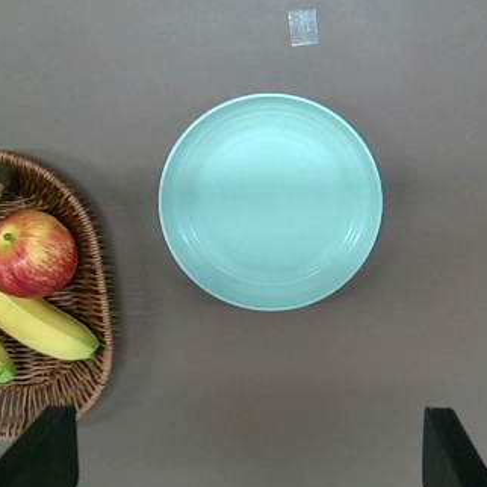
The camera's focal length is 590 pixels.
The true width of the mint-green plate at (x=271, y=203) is 0.198 m.
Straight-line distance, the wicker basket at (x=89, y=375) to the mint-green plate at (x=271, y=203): 0.239 m.
